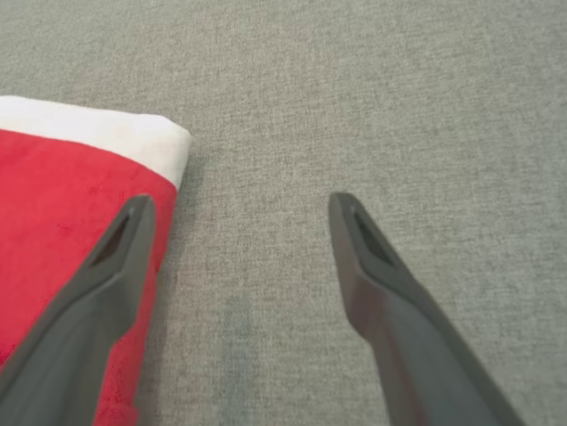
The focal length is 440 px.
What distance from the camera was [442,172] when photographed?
16.5 cm

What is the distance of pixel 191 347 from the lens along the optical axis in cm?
15.4

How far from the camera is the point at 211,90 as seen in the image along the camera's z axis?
20.0cm

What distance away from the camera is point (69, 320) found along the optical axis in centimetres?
6.9

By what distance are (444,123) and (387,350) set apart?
0.385 ft

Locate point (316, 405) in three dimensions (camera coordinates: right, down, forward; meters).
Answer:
(0.010, 0.058, 0.142)

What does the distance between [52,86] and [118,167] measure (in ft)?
0.368

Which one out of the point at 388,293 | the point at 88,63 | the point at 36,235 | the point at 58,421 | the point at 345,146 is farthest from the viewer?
the point at 88,63

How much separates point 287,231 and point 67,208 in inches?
3.09

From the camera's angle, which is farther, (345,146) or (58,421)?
(345,146)

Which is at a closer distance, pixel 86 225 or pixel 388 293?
pixel 388 293

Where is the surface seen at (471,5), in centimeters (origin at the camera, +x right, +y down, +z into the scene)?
(8.2, -9.1, 19.5)

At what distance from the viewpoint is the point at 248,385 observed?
147 millimetres

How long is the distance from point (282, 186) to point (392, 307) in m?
0.097

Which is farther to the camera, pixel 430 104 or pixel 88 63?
pixel 88 63

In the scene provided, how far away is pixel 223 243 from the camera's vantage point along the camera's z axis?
167mm

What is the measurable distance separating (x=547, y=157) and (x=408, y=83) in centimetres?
5.6

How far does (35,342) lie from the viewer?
0.213 ft

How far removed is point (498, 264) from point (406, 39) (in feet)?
0.333

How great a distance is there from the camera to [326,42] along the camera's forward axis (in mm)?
200

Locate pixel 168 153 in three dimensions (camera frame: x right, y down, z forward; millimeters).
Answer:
(-43, -22, 161)

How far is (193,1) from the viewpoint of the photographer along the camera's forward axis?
234mm

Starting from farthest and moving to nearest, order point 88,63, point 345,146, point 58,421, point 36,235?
1. point 88,63
2. point 345,146
3. point 36,235
4. point 58,421
